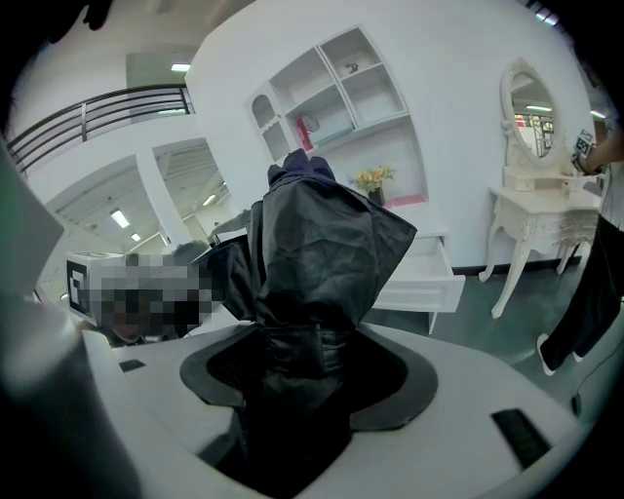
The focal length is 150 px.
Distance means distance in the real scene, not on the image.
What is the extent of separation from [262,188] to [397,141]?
135.1 centimetres

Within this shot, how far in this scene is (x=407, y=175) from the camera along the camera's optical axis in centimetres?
85.6

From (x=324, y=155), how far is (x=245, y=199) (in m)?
1.21

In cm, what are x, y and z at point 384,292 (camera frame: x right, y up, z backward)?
(24.1, -14.0, -44.1)

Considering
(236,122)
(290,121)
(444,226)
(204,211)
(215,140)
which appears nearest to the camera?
(444,226)

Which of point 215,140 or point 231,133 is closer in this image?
point 231,133

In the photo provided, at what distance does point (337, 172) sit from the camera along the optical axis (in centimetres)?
108.1

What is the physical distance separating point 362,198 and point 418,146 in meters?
0.93

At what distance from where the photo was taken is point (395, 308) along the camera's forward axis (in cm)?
44.6

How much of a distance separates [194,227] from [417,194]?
21.195 feet

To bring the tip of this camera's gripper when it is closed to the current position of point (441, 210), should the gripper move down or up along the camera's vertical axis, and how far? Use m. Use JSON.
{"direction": "up", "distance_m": 0.291}

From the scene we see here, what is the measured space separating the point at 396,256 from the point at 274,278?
0.280ft

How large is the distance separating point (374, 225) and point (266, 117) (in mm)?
1303

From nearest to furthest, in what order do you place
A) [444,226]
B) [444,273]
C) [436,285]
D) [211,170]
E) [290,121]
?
[436,285], [444,273], [444,226], [290,121], [211,170]

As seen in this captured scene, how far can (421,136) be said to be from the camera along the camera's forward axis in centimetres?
54.8

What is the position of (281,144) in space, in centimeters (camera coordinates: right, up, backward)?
(-21.5, 76.9, -92.9)

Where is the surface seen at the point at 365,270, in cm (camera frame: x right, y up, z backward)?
(3.5, -1.3, -9.1)

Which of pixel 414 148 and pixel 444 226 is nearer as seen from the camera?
pixel 444 226

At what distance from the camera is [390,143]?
2.618 feet

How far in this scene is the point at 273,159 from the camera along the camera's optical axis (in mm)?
1021

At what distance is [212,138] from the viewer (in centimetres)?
146.0

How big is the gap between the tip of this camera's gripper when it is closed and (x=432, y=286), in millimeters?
419

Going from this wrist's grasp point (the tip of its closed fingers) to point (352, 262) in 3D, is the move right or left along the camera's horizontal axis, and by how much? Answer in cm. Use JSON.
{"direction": "right", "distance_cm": 3.3}

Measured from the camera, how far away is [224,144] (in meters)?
1.43

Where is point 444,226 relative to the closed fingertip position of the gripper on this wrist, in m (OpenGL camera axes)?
(0.567, 0.151, -0.383)

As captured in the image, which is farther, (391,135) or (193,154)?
(193,154)

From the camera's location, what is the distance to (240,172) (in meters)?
1.56
